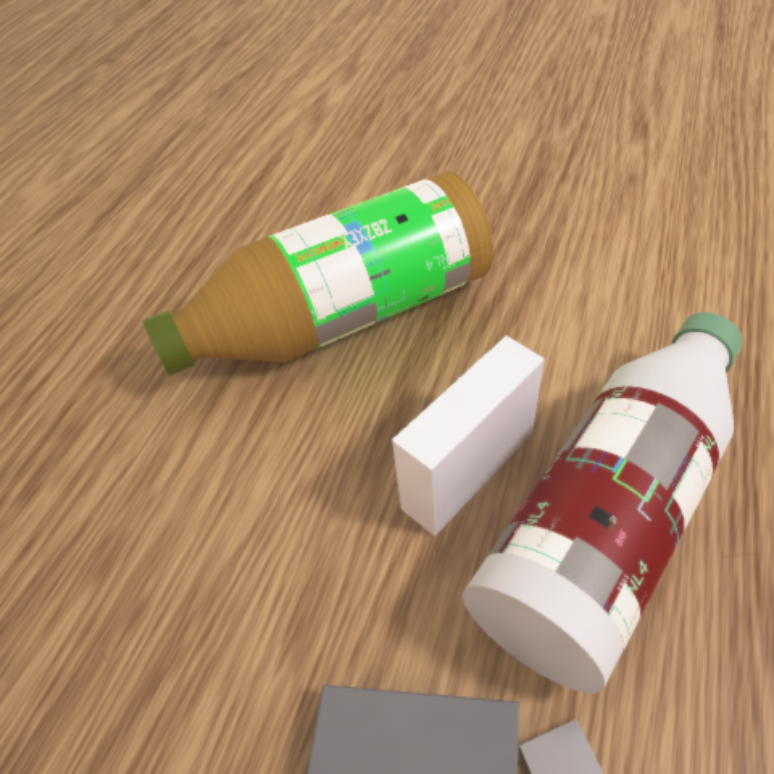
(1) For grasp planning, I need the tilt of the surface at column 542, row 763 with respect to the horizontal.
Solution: 0 degrees
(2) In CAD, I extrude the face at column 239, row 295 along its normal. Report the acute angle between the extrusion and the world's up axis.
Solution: 38 degrees
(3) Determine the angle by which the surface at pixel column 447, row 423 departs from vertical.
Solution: 90 degrees
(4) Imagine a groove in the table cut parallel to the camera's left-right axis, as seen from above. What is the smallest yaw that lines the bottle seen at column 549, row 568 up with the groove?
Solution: 52 degrees
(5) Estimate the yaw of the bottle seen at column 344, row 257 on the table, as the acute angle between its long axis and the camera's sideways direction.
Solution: 28 degrees
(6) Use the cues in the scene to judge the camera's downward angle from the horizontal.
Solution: 51 degrees
